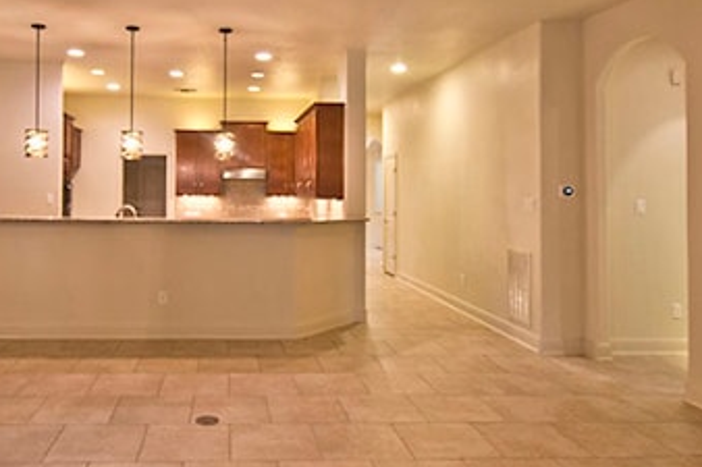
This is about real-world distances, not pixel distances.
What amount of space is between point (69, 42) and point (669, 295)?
625 cm

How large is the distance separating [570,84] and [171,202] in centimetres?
628

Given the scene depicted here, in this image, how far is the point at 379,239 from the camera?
46.0 feet

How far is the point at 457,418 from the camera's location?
4.10 m

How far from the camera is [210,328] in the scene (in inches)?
225

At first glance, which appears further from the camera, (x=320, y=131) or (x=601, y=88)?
(x=320, y=131)

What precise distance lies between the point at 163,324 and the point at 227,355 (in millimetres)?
881

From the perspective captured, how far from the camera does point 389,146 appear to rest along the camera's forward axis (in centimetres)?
1032

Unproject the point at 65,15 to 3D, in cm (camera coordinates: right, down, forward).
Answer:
(-254, -194, 478)

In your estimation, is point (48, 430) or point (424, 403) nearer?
point (48, 430)

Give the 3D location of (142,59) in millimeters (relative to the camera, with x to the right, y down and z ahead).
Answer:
(-2457, -2051, 6509)

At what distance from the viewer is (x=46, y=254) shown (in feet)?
17.5

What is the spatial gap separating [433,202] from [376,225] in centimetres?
593

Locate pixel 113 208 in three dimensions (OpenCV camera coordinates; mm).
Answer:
(-3916, -406, 9196)

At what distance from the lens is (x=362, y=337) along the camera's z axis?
609 cm

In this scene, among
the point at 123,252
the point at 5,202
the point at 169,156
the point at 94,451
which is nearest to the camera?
the point at 94,451

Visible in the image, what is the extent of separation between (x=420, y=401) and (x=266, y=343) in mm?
1815

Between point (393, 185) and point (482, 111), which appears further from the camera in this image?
point (393, 185)

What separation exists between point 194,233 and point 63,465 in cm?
293

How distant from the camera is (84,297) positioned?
5.42 meters

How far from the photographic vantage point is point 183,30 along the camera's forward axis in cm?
537

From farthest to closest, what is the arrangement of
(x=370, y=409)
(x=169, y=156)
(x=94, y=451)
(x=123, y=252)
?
(x=169, y=156)
(x=123, y=252)
(x=370, y=409)
(x=94, y=451)

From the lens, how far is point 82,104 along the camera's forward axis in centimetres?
900
